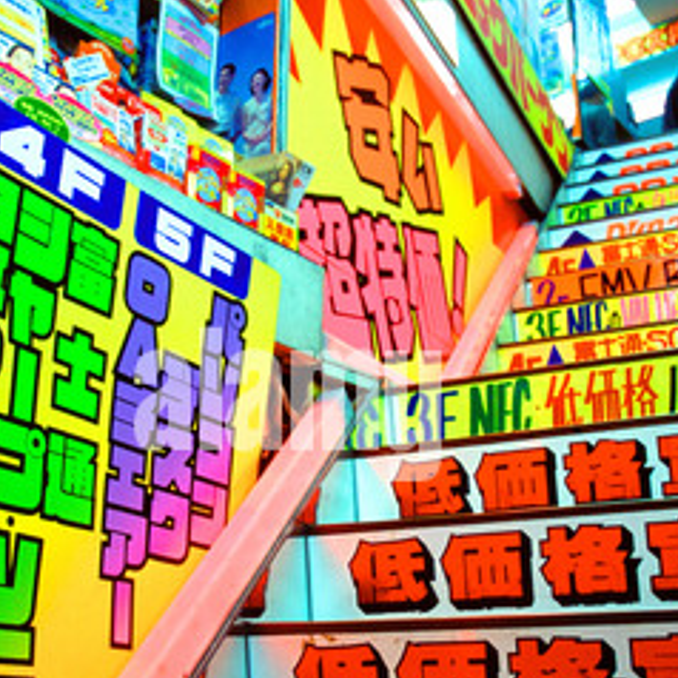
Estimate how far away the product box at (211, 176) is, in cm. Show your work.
Edges: (212, 134), (206, 205)
Physical size ≈ 14.2 cm
Size in pixels = sqrt((212 - 206)^2 + (205 - 134)^2) = 71 px
Focal length ≈ 880 px
Distance from the camera = focal length * physical size / size in pixels = 880 * 14.2 / 71 = 176.0 cm
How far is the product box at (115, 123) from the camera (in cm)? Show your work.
Edges: (107, 80), (136, 167)
Physical size ≈ 16.0 cm
Size in pixels = sqrt((136 - 107)^2 + (167 - 80)^2) = 92 px
Distance from the camera = focal length * physical size / size in pixels = 880 * 16.0 / 92 = 153.0 cm
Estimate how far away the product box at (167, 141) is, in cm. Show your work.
Edges: (144, 92), (183, 190)
Physical size ≈ 19.4 cm
Size in pixels = sqrt((183 - 144)^2 + (190 - 92)^2) = 105 px
Distance from the camera = focal length * physical size / size in pixels = 880 * 19.4 / 105 = 162.6 cm
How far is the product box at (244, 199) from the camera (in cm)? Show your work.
Edges: (248, 175), (248, 227)
Physical size ≈ 10.9 cm
Size in pixels = 227 - 175 = 52 px
Distance from the camera = focal length * physical size / size in pixels = 880 * 10.9 / 52 = 184.5 cm
